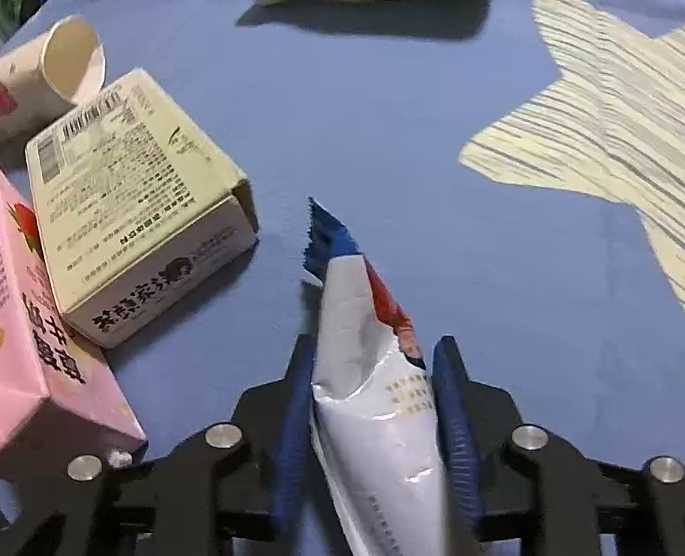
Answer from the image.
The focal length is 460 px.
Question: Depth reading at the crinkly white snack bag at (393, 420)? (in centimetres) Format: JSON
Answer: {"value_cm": 10.0}

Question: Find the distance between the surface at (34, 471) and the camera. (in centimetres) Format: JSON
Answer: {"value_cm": 10.3}

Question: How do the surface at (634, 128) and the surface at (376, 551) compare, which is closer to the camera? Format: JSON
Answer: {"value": "surface at (376, 551)"}

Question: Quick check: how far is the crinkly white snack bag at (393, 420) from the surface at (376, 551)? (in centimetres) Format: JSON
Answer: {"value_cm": 3.1}

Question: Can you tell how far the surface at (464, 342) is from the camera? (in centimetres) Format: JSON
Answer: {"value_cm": 13.9}

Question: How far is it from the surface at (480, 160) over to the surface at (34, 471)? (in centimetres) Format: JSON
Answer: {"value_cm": 19.2}

